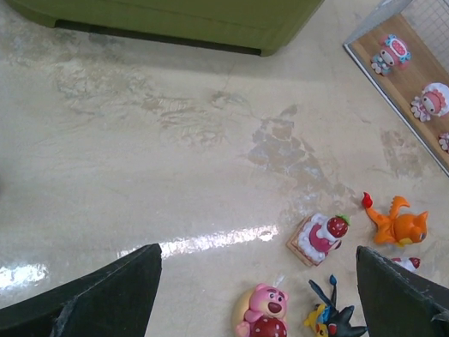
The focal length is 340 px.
Prompt: Report the distance the orange creature located at (402,230) lies ahead of the fingertips along the gripper's heading.
Response: Approx. 159 mm.

Prompt: Where does the orange creature located at (402,230) sit, left or right, with respect to the gripper?
Response: Right, that's it.

